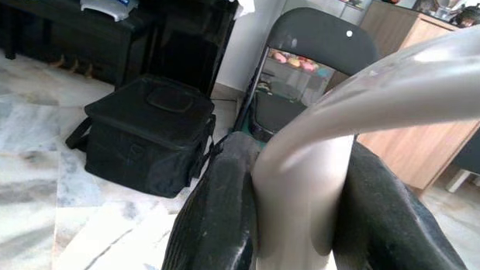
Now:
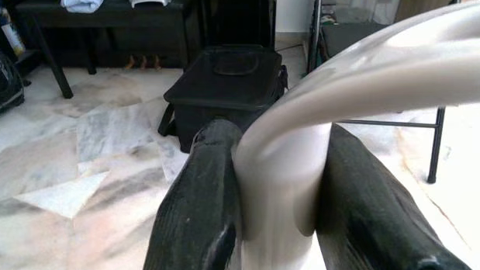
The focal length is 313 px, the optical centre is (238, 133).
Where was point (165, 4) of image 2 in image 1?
[117, 20]
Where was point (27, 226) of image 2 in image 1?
out of view
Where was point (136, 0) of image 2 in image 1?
[87, 5]
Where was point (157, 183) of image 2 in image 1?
[44, 197]
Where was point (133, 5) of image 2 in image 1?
[83, 9]
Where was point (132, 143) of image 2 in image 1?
[31, 146]
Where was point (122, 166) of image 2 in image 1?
[8, 168]
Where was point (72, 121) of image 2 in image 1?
out of view
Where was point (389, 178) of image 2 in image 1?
on the gripper
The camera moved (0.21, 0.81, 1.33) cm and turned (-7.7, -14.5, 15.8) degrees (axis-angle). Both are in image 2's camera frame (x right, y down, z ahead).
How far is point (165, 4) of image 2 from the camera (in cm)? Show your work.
Match in image 1: (117, 20)
Lens distortion: small
Corrected for the turn = (117, 20) rotated by (7.7, 14.5, -15.8) degrees = (166, 7)
Parallax in y = 7 - 4 = 3 px, too small to triangulate
Estimated depth ~ 110.0 cm
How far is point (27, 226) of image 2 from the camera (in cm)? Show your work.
Match in image 1: out of view, so can't triangulate
Estimated depth ~ 89.7 cm
